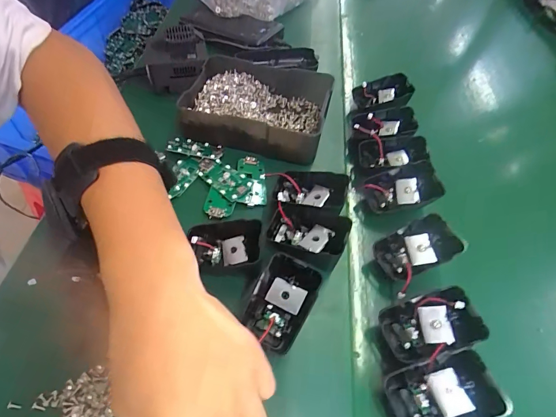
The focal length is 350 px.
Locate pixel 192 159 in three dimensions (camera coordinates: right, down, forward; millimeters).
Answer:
(-96, -55, 375)

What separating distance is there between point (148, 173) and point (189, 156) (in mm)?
144

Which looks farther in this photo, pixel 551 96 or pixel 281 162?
pixel 551 96

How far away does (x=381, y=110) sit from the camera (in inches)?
17.25

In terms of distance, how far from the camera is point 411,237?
0.34 metres

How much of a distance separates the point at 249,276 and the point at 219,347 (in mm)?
114

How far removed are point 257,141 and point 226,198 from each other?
7.8 cm

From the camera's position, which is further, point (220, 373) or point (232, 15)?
point (232, 15)

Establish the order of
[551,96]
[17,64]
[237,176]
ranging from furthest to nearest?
[551,96] > [237,176] > [17,64]

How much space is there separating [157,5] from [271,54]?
0.55 meters

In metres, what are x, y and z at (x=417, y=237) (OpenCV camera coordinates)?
(0.128, 0.026, 0.335)

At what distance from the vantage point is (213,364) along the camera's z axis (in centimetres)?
18.3

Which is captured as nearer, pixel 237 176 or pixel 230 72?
pixel 237 176

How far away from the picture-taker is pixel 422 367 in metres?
0.26

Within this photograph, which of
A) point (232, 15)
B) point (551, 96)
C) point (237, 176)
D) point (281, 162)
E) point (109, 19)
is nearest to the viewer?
point (237, 176)

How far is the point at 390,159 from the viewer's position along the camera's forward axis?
40.1 cm

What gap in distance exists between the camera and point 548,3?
0.71 metres

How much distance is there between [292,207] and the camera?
32.3 cm

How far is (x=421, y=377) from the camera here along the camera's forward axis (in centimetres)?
26.5

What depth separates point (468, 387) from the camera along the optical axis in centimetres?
25.2

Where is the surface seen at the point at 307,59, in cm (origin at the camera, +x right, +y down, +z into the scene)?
(4.0, -20.8, 48.6)

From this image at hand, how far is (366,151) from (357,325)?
19.9 cm

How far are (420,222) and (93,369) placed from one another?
30.0cm
